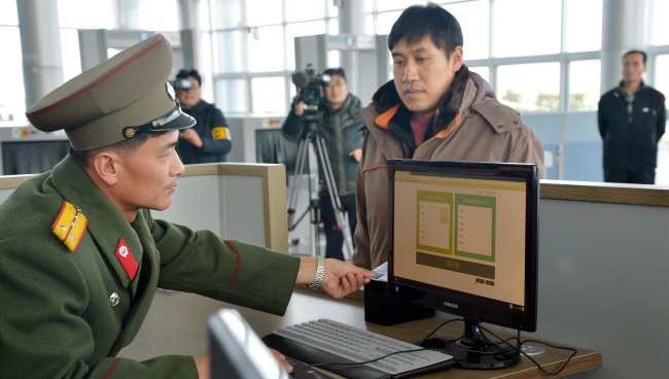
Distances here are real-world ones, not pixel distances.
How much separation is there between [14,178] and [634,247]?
1567 millimetres

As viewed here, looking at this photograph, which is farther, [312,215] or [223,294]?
[312,215]

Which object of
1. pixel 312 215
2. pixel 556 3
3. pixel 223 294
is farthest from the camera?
pixel 556 3

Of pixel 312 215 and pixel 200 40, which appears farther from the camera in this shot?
pixel 200 40

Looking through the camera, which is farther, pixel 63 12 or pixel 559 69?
pixel 63 12

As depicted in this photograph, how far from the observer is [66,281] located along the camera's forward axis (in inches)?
43.9

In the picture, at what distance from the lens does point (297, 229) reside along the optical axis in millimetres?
6301

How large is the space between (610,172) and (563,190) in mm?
4224

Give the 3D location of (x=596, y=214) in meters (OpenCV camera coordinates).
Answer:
(0.47, 0.05, 1.43)

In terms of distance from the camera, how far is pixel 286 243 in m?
2.31

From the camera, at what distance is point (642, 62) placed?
5281 mm

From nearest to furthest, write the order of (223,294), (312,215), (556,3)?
(223,294) → (312,215) → (556,3)

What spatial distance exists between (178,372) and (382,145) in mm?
922

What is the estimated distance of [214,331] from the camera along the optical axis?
45cm

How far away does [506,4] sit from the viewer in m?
8.33

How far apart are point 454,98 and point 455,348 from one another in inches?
26.2

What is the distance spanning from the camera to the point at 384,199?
6.14 ft

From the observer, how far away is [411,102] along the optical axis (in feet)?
6.24

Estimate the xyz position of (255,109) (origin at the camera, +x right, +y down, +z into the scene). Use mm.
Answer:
(-1200, -1216, 12102)

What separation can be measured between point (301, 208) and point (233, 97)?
6760 mm

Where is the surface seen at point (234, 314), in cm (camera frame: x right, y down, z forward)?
(-6, 8, 49)

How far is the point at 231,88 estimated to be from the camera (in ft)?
41.6

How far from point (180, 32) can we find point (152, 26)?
498 cm
